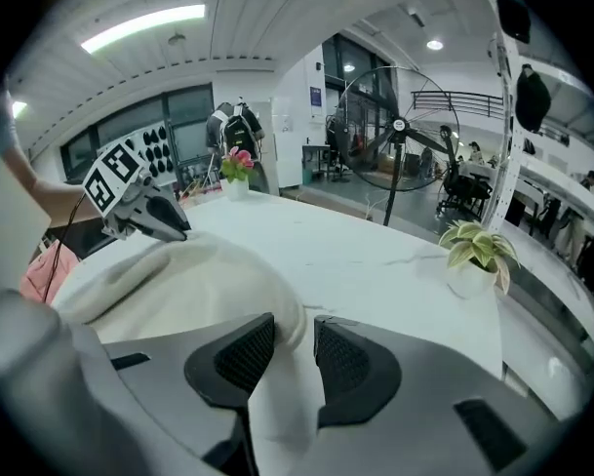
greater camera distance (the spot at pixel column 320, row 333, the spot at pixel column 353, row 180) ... The spot at pixel column 353, row 180.
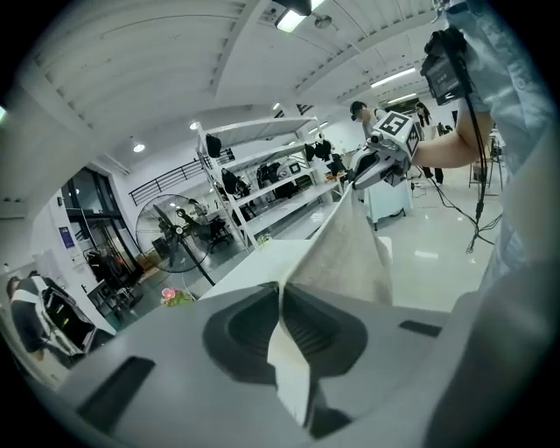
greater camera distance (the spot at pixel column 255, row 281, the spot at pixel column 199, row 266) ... The spot at pixel column 199, row 266.
